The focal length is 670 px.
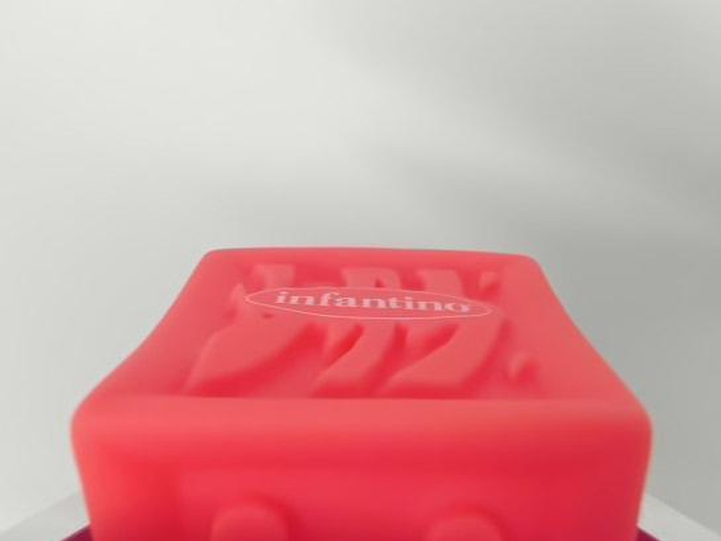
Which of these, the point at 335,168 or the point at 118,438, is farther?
the point at 335,168

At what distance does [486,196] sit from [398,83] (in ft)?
0.16

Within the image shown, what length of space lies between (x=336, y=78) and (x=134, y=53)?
6.7 cm

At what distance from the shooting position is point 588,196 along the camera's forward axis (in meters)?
0.23

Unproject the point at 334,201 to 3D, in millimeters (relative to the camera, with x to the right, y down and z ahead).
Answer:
(-9, -24, 238)

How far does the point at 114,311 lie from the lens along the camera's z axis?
0.25m

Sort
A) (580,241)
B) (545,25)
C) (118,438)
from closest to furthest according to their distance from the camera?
(118,438), (545,25), (580,241)

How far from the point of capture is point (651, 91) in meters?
0.22

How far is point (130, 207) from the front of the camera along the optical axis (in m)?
0.24

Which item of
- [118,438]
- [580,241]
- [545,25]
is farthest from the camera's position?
[580,241]

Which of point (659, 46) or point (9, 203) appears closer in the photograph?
point (659, 46)

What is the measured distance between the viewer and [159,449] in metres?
0.07

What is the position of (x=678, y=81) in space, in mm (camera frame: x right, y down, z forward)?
(106, -63, 222)

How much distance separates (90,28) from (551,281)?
0.18m

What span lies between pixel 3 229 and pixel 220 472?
8.28 inches

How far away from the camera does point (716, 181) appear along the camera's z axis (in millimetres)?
231

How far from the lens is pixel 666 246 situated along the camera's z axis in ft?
0.78

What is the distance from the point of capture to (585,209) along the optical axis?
23.5cm

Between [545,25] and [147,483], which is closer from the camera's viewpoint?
[147,483]

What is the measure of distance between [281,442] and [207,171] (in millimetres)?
180

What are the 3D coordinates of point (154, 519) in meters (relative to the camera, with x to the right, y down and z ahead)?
(-0.022, 0.027, 0.073)

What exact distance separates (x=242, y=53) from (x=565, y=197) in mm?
121

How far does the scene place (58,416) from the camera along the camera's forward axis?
10.45 inches
